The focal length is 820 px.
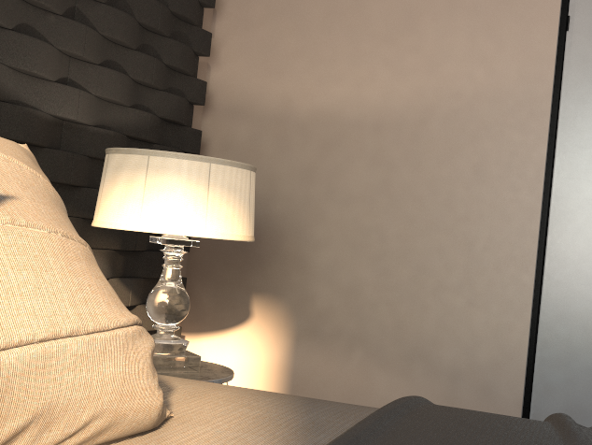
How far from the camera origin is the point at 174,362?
8.20 feet

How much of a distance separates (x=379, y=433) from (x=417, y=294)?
2.14 metres

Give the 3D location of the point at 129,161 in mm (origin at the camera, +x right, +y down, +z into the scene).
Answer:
(-450, -168, 2399)

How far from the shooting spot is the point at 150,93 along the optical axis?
3.16 m

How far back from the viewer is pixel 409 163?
130 inches

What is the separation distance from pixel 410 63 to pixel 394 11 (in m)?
0.23

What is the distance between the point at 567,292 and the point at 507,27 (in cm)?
108

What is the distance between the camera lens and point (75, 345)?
98 cm

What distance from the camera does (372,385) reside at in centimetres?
332

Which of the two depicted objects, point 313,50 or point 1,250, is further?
point 313,50

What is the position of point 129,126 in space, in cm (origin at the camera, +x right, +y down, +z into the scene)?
(-57, -33, 302)

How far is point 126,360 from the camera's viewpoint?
1062 millimetres

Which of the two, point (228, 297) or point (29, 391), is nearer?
point (29, 391)

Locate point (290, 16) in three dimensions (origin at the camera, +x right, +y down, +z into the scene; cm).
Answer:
(-2, -86, 353)

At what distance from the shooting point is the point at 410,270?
328 centimetres

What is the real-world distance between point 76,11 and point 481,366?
1894 millimetres

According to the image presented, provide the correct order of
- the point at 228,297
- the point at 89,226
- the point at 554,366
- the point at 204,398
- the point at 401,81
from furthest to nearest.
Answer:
the point at 228,297 → the point at 401,81 → the point at 554,366 → the point at 89,226 → the point at 204,398

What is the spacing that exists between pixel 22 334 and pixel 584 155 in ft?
8.58

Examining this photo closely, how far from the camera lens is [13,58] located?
2470 millimetres

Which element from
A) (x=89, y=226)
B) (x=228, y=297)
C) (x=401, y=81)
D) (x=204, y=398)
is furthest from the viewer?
(x=228, y=297)

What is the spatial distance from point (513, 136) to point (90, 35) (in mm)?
1550

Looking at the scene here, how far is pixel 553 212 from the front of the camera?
123 inches
